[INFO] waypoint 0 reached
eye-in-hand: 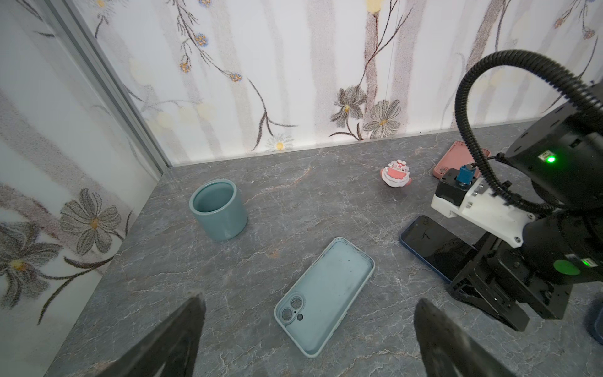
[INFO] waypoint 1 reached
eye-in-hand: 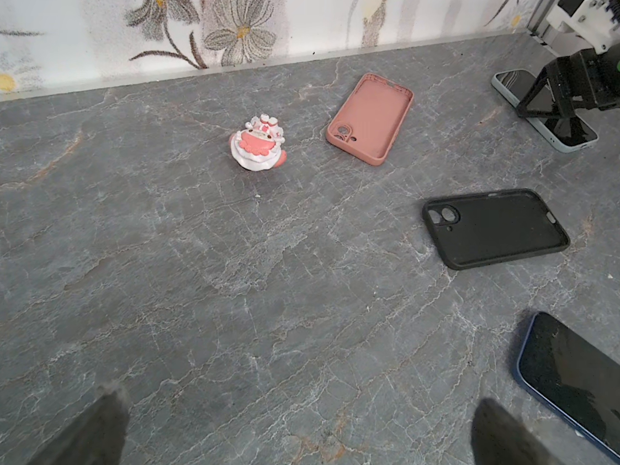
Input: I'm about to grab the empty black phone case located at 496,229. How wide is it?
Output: About 0.078 metres
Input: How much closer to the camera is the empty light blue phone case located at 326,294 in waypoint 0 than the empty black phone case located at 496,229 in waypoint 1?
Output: 0.090 metres
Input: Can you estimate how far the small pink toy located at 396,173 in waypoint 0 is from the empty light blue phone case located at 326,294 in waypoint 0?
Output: About 0.248 metres
